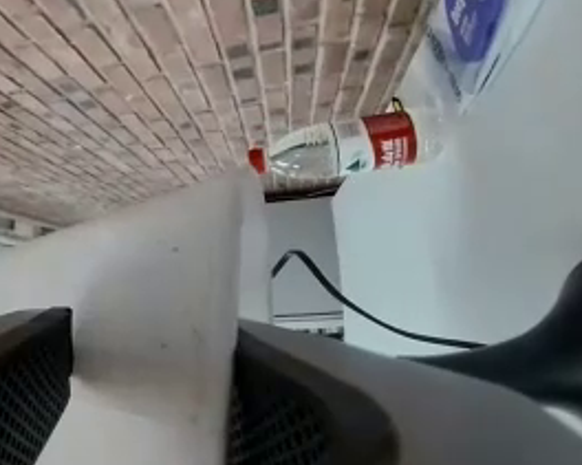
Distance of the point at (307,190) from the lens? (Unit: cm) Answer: about 155.5 cm
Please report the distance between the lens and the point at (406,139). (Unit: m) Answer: about 0.383 m
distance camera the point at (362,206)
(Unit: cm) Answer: about 85.4 cm
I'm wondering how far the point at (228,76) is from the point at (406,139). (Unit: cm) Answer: about 38.3 cm
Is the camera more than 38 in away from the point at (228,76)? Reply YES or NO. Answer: NO
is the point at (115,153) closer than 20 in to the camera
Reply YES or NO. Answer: NO
